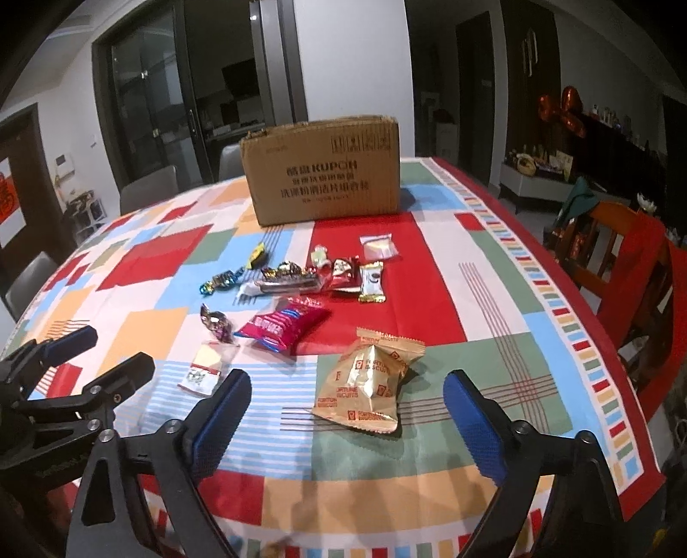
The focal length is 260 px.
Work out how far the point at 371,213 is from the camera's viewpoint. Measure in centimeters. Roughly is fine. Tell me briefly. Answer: Approximately 40 cm.
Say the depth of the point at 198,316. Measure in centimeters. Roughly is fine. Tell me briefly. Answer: Roughly 27 cm.
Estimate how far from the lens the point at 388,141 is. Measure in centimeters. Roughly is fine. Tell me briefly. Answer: Roughly 32 cm from the viewpoint.
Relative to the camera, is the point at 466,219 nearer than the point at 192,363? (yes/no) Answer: no
